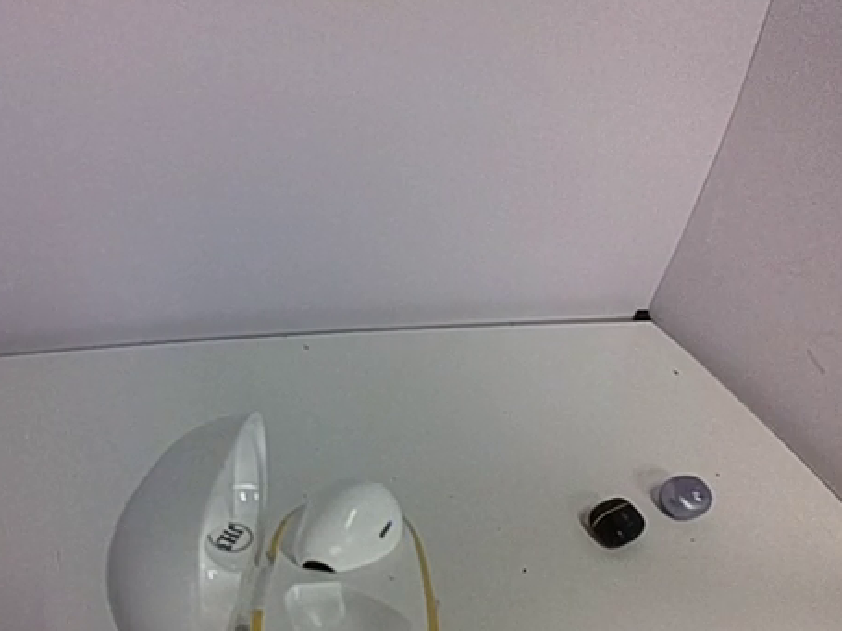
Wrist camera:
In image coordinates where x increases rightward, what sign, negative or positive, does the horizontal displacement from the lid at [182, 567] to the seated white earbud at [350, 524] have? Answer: positive
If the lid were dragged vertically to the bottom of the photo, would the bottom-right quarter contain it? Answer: no
